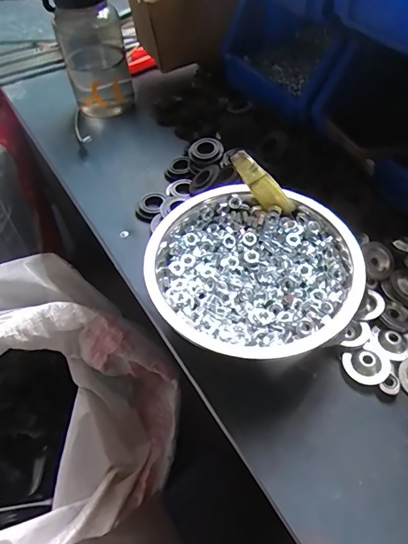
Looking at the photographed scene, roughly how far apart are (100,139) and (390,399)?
512 mm

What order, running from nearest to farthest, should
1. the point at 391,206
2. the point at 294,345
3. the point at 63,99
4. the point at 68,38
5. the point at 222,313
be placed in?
the point at 294,345, the point at 222,313, the point at 391,206, the point at 68,38, the point at 63,99

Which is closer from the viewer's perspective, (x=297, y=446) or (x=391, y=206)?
(x=297, y=446)

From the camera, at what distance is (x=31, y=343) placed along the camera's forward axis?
536 millimetres

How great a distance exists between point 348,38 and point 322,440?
1.400 feet

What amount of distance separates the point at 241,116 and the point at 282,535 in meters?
0.551

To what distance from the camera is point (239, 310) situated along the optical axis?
340 millimetres

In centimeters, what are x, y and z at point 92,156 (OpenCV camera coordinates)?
(-16.2, -16.8, 56.6)

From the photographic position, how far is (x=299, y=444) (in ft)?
1.064

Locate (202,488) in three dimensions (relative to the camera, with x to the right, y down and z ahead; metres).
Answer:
(-0.002, 0.270, 0.502)

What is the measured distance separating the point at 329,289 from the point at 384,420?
11.7cm

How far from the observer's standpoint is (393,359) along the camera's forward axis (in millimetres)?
356

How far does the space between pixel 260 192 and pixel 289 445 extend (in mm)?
228

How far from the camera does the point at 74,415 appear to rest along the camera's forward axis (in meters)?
0.564

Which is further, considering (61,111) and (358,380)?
(61,111)

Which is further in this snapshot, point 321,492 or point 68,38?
point 68,38

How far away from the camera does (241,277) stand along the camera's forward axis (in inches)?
14.37

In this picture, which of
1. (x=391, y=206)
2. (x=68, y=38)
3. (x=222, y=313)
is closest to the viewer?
(x=222, y=313)

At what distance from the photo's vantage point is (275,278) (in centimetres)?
35.4

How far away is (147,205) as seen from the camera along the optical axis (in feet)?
1.609

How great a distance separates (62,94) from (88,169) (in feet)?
0.906

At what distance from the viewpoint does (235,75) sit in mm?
588

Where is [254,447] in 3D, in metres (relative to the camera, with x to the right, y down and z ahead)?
(0.041, 0.142, 0.323)
